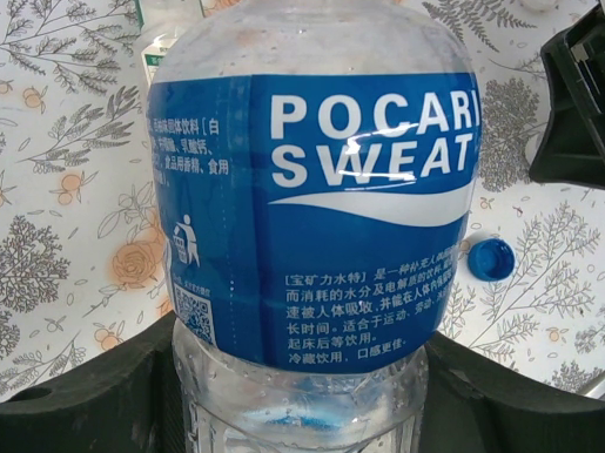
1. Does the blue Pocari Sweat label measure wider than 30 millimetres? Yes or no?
yes
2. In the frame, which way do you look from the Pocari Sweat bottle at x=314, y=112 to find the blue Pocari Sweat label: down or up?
down
